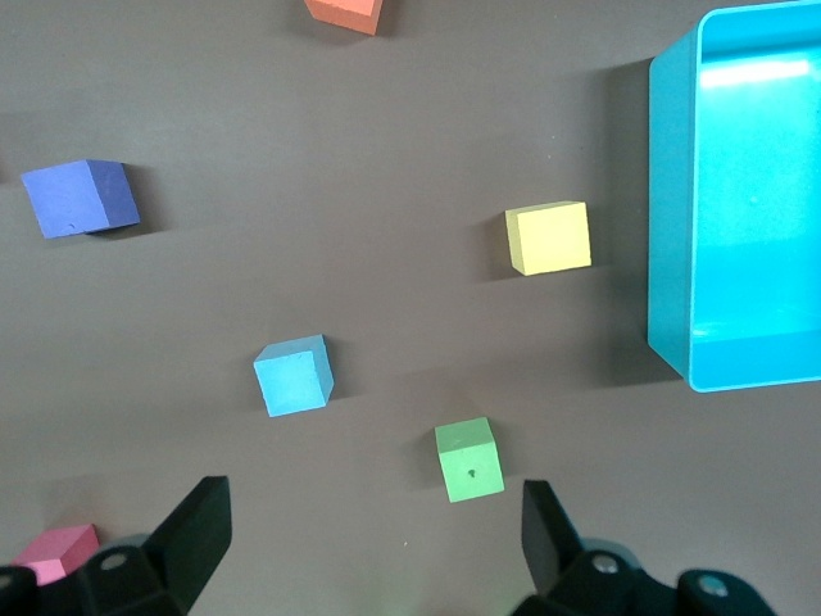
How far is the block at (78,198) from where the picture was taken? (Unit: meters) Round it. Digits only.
0.45

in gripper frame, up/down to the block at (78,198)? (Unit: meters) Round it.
up: 0.13

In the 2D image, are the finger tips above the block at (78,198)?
no

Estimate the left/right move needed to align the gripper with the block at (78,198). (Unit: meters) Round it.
left: 0.29

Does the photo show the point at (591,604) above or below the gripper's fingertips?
below

